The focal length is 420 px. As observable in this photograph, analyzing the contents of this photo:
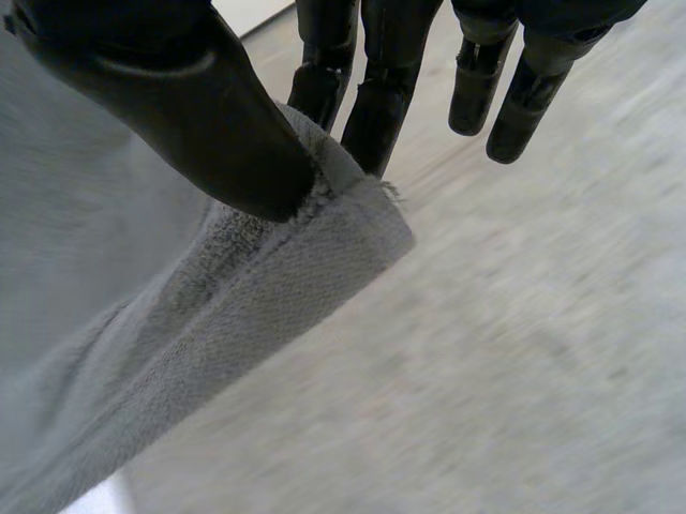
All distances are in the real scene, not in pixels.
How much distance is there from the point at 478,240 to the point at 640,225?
20.8 centimetres

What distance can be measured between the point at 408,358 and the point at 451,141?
35.9 cm

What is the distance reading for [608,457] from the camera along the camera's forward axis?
453mm

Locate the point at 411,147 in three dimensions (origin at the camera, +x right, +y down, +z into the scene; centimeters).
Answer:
(11.9, -17.7, 70.3)

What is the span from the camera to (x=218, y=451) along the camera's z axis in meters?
0.55

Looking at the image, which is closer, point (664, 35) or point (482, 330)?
point (482, 330)

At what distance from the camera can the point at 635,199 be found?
0.57 metres

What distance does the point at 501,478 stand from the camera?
1.534 feet

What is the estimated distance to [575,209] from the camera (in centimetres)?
58.8

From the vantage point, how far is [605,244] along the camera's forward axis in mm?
557

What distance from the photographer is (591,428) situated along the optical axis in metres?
0.47

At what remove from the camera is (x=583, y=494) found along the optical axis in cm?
44.4

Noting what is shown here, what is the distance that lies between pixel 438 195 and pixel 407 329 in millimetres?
216

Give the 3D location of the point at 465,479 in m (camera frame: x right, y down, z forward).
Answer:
(0.143, 0.256, 0.475)

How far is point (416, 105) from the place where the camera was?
74.1 centimetres

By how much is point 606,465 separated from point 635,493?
0.03 metres

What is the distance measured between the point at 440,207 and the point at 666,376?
13.59 inches

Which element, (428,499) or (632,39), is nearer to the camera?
(428,499)

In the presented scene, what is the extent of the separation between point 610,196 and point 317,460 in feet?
1.74

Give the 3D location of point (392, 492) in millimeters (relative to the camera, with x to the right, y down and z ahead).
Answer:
(62, 277, 486)

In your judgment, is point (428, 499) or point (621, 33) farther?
point (621, 33)
